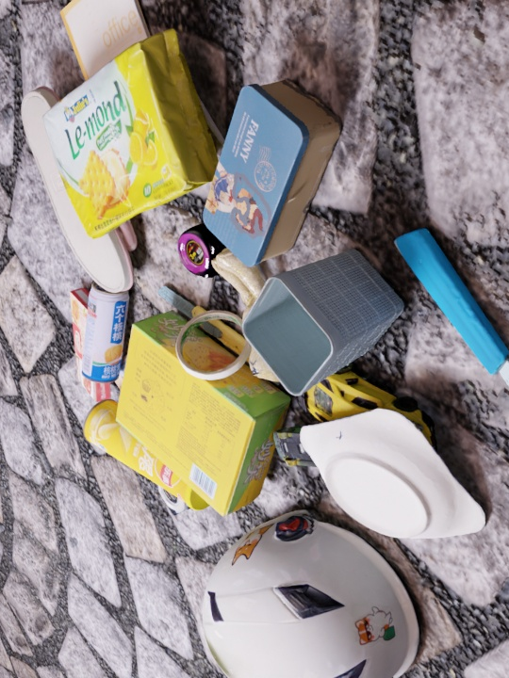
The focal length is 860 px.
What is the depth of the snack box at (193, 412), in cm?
104.1
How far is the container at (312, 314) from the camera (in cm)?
80.0
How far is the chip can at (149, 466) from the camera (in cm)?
116.4
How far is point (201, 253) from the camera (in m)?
0.944
